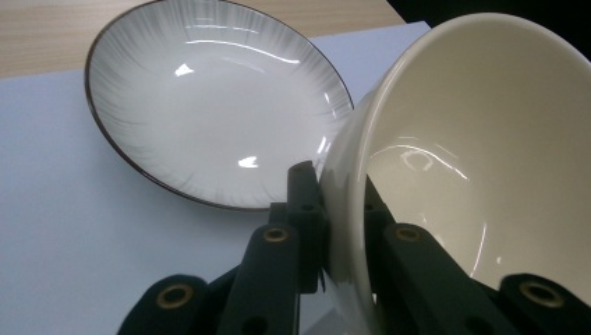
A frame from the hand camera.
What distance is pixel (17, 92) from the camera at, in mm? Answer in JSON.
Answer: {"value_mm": 176}
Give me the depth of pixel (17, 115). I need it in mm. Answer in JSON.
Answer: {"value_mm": 170}
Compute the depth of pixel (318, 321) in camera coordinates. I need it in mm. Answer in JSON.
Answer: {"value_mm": 181}
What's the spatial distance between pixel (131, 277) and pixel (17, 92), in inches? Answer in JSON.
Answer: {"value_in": 5}
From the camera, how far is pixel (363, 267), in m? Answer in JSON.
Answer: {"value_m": 0.07}
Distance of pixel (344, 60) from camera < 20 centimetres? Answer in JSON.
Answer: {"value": false}
